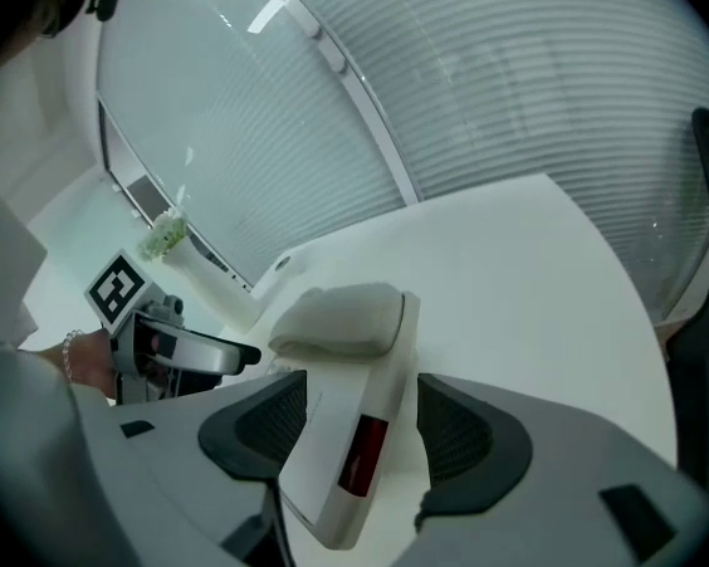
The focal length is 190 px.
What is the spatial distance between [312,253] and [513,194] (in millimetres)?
463

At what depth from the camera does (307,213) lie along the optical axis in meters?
0.547

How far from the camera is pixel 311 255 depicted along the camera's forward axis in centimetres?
49.8

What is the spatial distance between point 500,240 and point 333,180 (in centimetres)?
39.8

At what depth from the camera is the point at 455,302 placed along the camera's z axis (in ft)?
0.608

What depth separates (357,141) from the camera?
1.164ft

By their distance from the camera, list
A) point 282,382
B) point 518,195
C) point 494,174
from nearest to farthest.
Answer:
point 282,382 < point 518,195 < point 494,174

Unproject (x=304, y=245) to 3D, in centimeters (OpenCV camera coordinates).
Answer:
(-15.9, -12.0, 58.9)

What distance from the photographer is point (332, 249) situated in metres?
0.449

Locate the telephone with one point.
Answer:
(348, 435)

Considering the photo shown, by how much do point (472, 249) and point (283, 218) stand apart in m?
0.564

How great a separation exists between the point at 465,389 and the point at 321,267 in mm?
374

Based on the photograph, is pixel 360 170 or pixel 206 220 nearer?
pixel 360 170

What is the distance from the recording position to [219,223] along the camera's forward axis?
72.9 centimetres

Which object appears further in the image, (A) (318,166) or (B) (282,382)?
(A) (318,166)

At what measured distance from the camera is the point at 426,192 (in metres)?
0.392

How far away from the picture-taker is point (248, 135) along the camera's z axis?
0.399 m

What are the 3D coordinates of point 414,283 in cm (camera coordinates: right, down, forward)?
(7.7, 0.0, 23.7)
